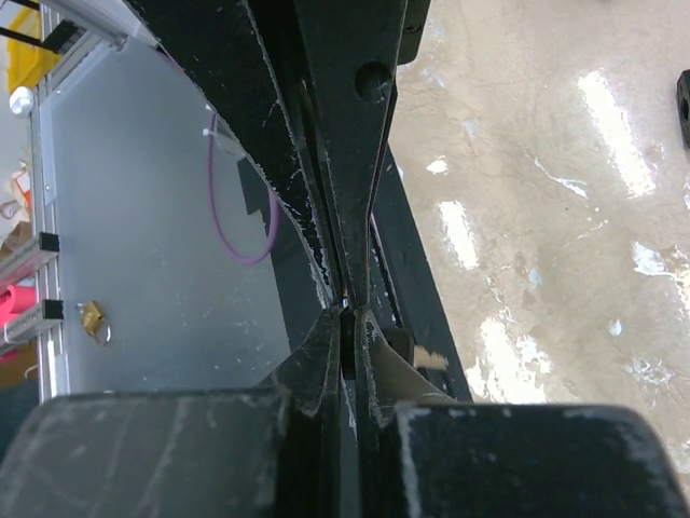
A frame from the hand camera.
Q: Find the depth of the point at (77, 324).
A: Roughly 601 mm
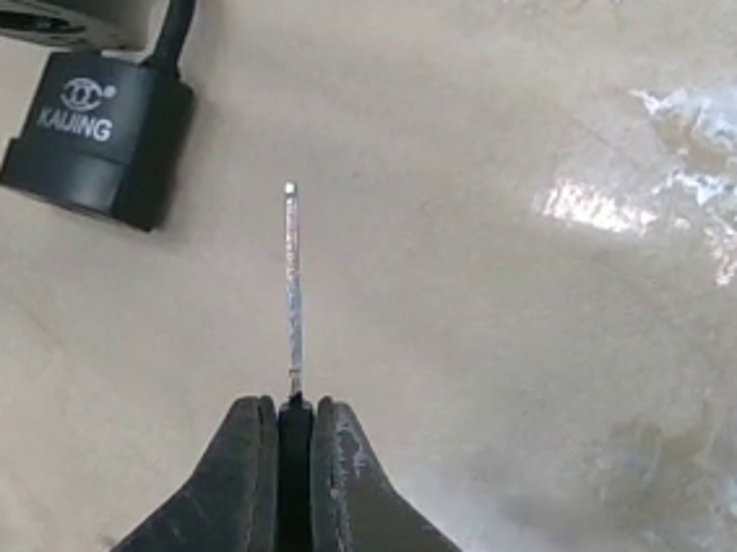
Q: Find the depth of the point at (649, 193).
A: Roughly 248 mm
